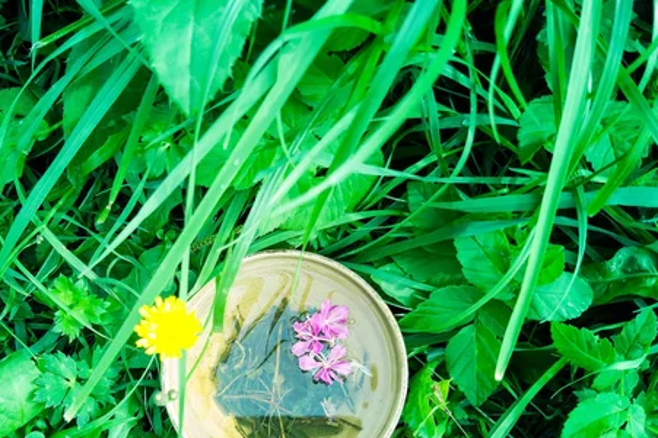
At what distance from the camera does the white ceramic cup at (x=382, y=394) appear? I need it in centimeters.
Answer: 46.2 centimeters
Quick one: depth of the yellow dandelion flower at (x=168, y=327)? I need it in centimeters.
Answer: 40.9 centimeters
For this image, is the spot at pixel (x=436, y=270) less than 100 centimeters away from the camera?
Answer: yep
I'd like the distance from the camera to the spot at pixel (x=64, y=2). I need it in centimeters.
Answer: 45.5 centimeters
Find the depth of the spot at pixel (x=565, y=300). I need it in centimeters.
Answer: 43.5 centimeters
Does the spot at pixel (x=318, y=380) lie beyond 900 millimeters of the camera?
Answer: nope
